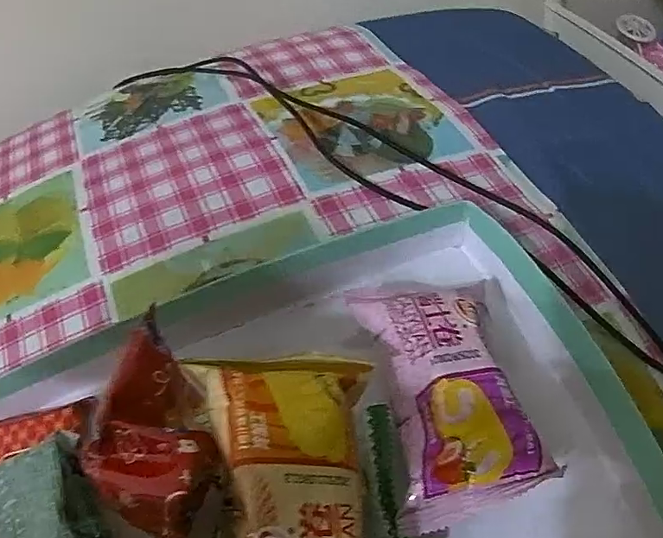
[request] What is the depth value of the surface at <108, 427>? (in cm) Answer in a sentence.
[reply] The distance from the camera to the surface at <108, 427> is 15.9 cm.
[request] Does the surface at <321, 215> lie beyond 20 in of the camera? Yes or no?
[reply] No.
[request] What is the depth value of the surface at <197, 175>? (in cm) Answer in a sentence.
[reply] The surface at <197, 175> appears at a camera distance of 32.5 cm.
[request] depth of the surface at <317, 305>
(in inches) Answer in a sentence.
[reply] The surface at <317, 305> appears at a camera distance of 10.1 in.
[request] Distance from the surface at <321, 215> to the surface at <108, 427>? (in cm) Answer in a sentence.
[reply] The 3D distance between the surface at <108, 427> and the surface at <321, 215> comes to 17.7 cm.
